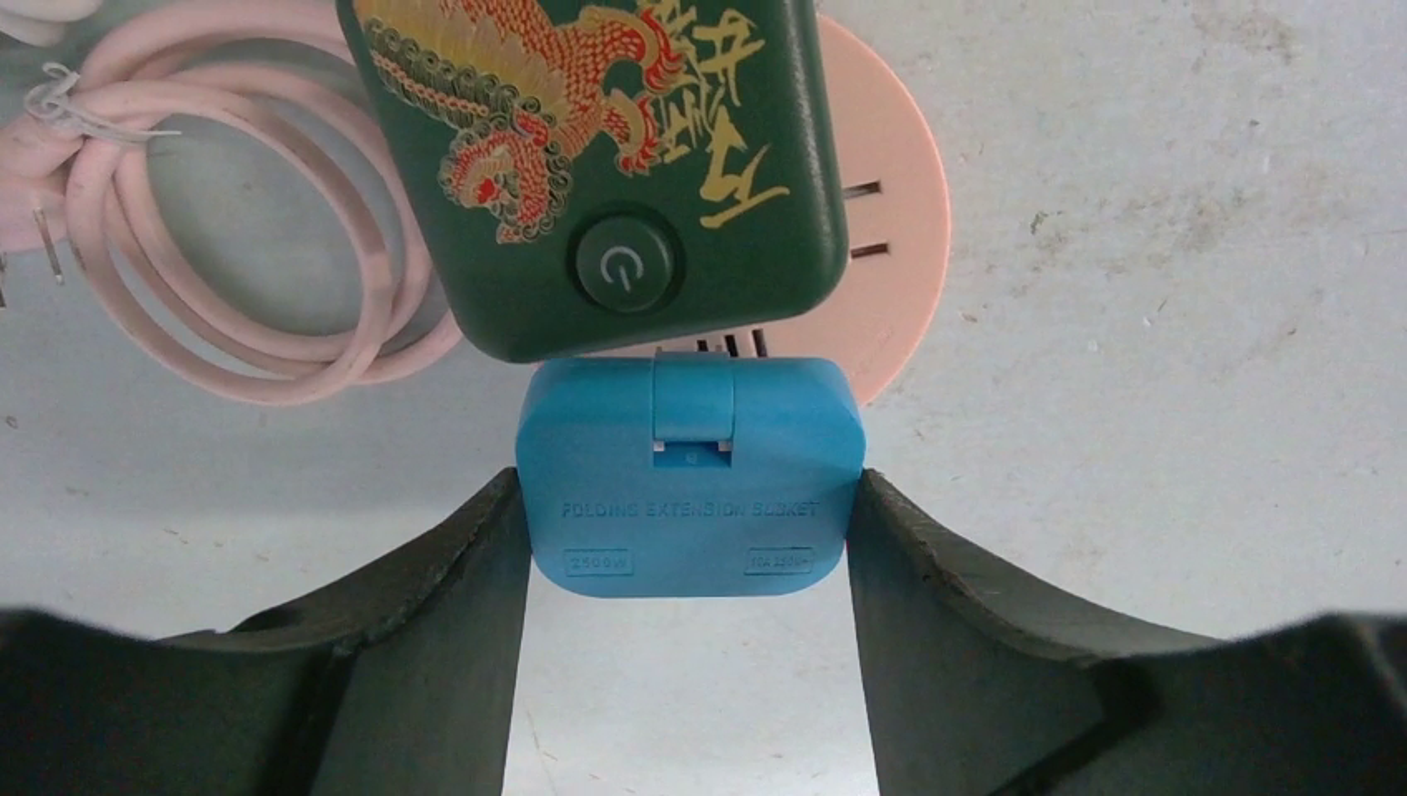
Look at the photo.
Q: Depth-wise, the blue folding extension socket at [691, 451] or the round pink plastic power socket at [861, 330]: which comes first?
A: the blue folding extension socket
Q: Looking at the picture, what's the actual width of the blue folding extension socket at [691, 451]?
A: 6.3 centimeters
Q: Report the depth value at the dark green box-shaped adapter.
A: 8.6 centimeters
